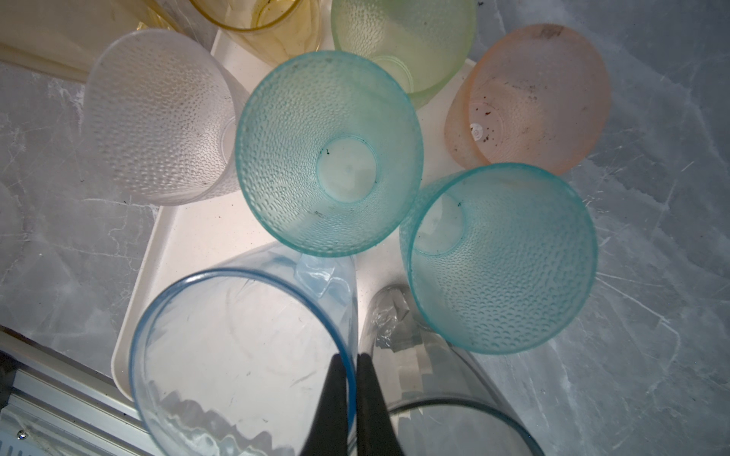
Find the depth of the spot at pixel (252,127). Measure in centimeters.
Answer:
The depth is 10.5 centimeters.
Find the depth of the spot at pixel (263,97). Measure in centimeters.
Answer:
The depth is 10.4 centimeters.
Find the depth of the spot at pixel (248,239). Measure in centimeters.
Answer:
The depth is 23.2 centimeters.
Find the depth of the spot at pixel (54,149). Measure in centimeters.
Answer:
The depth is 23.1 centimeters.
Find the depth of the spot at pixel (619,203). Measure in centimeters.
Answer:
The depth is 21.8 centimeters.
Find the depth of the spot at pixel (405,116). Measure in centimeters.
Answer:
The depth is 10.2 centimeters.
